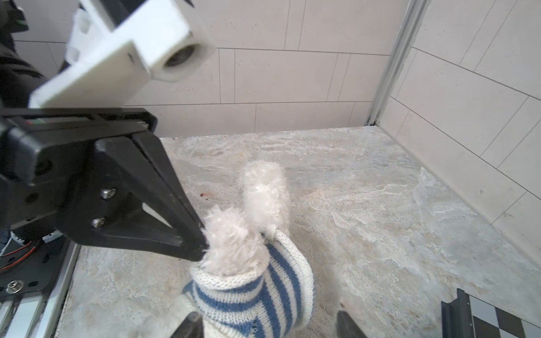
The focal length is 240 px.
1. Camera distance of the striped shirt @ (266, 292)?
Roughly 17.3 cm
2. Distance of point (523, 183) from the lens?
Roughly 45.1 cm
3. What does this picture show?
A black and white robot arm is reaching toward a fluffy white plush item with blue and white striped knitted fabric on a marbled surface.
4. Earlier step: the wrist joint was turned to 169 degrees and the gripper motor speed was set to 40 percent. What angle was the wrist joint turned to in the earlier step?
The wrist joint was turned to 169 degrees.
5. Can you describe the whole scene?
A robot arm with black and white parts comes in from the left, its tip at a fluffy white item with striped knitted fabric. The item rests on a grey-beige marbled surface, with pale tiled walls behind and to the right. Part of a checkered board shows at the lower right, and dark gripper tips poke in at the bottom edge.
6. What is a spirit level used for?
A spirit level is used to check whether a surface is perfectly horizontal or vertical.
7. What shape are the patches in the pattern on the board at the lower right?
Squares
